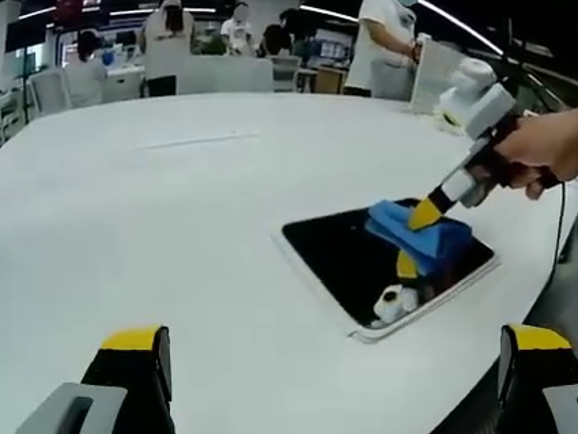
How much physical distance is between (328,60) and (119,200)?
17.594 feet

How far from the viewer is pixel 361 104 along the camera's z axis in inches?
51.52

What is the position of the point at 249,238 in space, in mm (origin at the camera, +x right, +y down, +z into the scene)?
(-45, 24, 322)

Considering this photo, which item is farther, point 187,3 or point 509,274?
point 187,3

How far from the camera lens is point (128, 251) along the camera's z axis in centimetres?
28.5

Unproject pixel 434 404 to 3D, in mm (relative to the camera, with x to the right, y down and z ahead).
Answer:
(100, 139, 157)

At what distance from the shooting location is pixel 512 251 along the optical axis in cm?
32.7

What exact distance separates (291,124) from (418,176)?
0.405m

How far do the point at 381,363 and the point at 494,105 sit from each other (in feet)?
0.850

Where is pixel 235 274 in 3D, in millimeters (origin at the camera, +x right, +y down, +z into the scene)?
(-52, 55, 273)

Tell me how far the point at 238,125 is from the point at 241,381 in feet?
2.197

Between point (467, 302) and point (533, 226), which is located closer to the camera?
point (467, 302)

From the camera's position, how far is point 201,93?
1227mm

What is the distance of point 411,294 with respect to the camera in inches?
9.84

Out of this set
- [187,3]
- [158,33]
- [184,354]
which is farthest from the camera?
[187,3]

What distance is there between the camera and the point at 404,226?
312 millimetres

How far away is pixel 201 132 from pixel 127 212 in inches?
15.01

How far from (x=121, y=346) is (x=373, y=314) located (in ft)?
0.663

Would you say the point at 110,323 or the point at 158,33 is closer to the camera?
the point at 110,323

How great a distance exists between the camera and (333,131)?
76.9 centimetres

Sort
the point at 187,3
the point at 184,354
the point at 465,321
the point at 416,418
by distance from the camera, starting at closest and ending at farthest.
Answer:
1. the point at 416,418
2. the point at 184,354
3. the point at 465,321
4. the point at 187,3

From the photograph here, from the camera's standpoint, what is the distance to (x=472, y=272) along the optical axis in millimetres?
277

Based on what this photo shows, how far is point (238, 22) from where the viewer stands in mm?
3170
